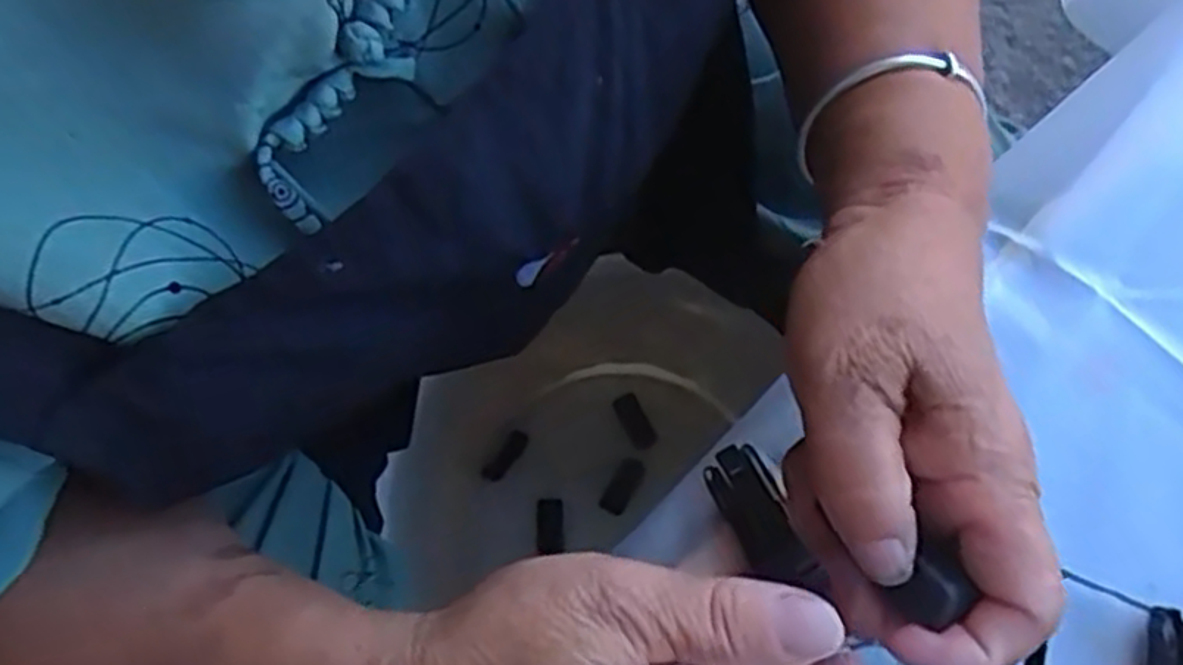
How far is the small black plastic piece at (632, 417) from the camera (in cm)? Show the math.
Endpoints: (620, 396), (649, 448)
True span: about 5.0 cm
Span in pixels = sqrt((649 - 620)^2 + (448 - 396)^2) = 60 px
Focal length: about 980 px
Distance = focal length * true span / span in pixels = 980 * 5.0 / 60 = 81.7 cm
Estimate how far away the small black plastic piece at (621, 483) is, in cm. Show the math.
Endpoints: (638, 459), (607, 512)
True span: about 5.0 cm
Span in pixels = sqrt((638 - 607)^2 + (512 - 459)^2) = 61 px
Distance = focal length * true span / span in pixels = 980 * 5.0 / 61 = 80.3 cm
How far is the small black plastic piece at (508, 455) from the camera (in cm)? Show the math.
Endpoints: (525, 431), (487, 480)
True span: about 5.1 cm
Span in pixels = sqrt((525 - 487)^2 + (480 - 431)^2) = 62 px
Distance = focal length * true span / span in pixels = 980 * 5.1 / 62 = 80.6 cm
